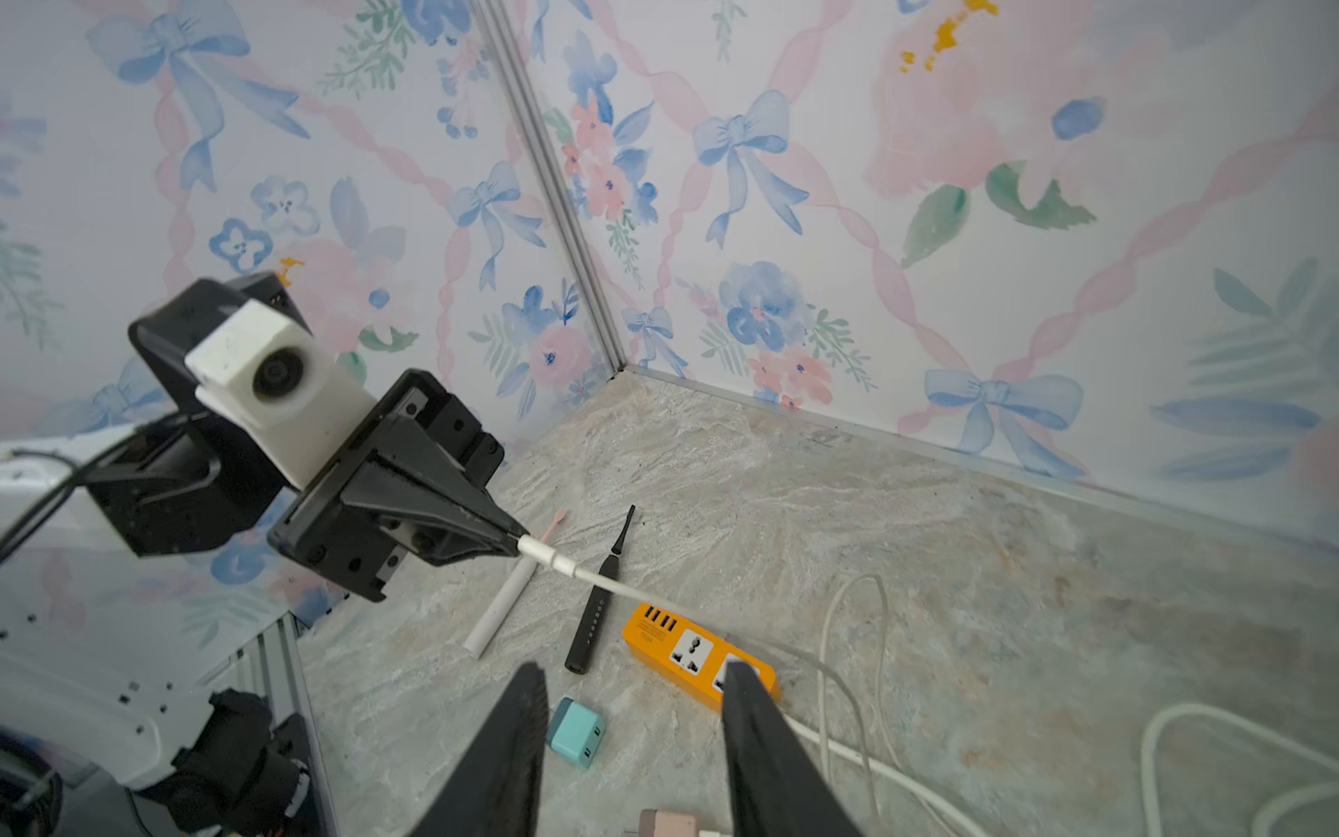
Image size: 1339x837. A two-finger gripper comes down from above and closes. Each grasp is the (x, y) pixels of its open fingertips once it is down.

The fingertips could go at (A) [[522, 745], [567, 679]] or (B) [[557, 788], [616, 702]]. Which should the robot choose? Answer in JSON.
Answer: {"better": "B", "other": "misses"}

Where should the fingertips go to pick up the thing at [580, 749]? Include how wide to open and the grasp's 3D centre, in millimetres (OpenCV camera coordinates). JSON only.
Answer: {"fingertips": [[559, 771], [596, 705]], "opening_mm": 61, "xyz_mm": [-61, 292, 462]}

